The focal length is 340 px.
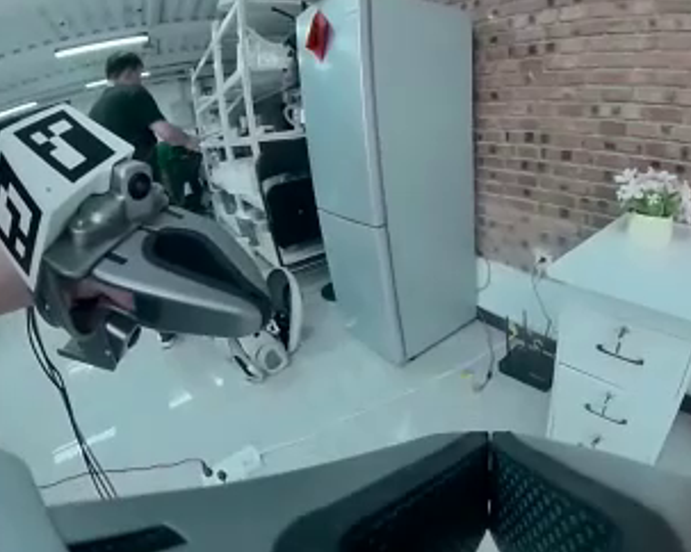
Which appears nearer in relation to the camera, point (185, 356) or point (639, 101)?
point (639, 101)

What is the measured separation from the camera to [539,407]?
1184 mm

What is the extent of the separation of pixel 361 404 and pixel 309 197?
4.959ft

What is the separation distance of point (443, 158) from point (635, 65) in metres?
0.841

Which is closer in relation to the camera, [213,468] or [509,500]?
[509,500]

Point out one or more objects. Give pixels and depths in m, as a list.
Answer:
- drawers (605, 375): 0.647 m

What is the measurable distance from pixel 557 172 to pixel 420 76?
2.198 ft

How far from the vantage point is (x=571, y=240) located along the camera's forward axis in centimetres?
119.6

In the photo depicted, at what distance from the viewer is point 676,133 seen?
27.16 inches

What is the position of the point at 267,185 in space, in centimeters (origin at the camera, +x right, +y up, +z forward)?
(-51.8, 57.2, 234.6)

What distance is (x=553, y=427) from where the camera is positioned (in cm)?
85.8

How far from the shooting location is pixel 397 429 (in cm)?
130.6

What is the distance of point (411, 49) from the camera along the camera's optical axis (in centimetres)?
114.8

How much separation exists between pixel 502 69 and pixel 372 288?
43.92 inches

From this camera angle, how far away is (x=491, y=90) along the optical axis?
1.323m

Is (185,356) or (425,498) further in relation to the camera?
(185,356)

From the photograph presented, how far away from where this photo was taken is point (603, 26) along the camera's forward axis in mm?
787

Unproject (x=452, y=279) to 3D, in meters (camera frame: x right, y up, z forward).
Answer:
(0.510, -0.019, 1.637)
